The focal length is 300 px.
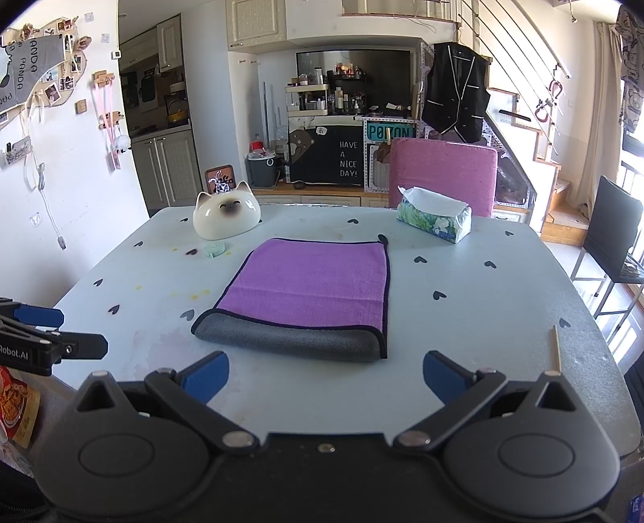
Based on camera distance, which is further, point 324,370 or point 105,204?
point 105,204

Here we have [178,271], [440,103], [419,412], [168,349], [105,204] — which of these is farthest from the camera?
[440,103]

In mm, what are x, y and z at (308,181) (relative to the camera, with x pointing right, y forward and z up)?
(-163, 2357, 805)

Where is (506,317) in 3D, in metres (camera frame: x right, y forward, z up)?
(0.303, 0.446, -0.064)

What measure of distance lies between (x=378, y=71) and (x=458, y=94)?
702 mm

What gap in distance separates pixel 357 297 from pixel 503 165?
82.13 inches

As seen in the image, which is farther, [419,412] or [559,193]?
[559,193]

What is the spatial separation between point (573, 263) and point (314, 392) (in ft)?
8.151

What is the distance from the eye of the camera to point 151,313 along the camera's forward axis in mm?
490

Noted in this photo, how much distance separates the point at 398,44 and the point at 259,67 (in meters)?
1.200

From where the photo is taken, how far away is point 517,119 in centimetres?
162.0

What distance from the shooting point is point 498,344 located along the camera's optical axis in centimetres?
40.0

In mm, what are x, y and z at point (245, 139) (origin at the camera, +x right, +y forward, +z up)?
(-693, 2243, 1168)

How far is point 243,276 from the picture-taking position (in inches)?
22.04

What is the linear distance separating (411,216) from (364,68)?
1.962 metres

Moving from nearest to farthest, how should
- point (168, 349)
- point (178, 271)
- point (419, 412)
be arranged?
point (419, 412) → point (168, 349) → point (178, 271)

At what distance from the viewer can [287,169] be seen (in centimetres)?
241.0

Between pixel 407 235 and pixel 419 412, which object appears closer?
pixel 419 412

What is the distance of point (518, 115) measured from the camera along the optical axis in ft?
5.188

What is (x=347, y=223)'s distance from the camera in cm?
73.5

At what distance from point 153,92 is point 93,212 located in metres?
2.241

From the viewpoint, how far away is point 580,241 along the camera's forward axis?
1.994m

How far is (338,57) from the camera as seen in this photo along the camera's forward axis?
1.925 meters
